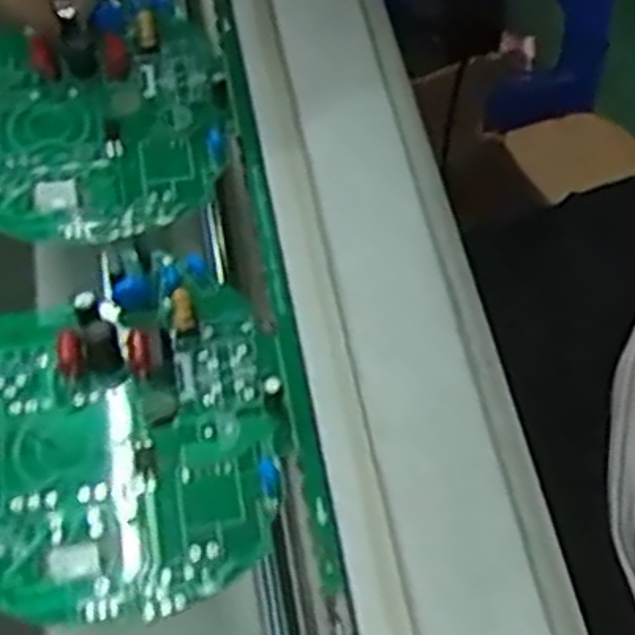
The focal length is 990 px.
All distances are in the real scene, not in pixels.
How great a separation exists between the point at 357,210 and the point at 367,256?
0.016 m

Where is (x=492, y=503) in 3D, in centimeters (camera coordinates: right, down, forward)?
(4.0, 4.2, 22.3)

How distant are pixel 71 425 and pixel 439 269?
102 millimetres

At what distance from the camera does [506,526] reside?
0.220 meters

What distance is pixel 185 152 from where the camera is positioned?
11.54 inches

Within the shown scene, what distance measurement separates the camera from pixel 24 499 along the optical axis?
0.763 feet

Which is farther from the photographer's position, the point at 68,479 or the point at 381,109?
the point at 381,109

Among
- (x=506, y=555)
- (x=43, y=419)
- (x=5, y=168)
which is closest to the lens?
(x=506, y=555)

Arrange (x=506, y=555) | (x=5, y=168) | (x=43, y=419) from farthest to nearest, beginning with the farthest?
(x=5, y=168) > (x=43, y=419) > (x=506, y=555)

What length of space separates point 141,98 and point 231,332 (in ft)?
0.289

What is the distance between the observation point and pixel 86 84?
0.993 feet

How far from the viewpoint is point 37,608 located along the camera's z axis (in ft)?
0.728

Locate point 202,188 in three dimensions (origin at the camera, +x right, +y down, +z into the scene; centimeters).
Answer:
(-3.3, -3.7, 28.6)

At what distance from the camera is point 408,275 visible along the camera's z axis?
0.859ft

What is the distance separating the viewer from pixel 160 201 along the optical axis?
28.2 centimetres

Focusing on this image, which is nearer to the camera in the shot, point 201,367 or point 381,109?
point 201,367

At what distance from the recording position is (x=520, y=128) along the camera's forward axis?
1.081m

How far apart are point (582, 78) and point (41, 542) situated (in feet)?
3.362

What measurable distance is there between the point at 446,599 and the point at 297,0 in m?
0.202

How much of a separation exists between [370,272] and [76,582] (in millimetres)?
105

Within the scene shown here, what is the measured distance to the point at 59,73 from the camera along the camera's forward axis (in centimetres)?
30.0

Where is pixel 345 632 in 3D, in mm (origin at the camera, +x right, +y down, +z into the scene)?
(6, 71, 224)

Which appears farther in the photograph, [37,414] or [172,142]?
[172,142]
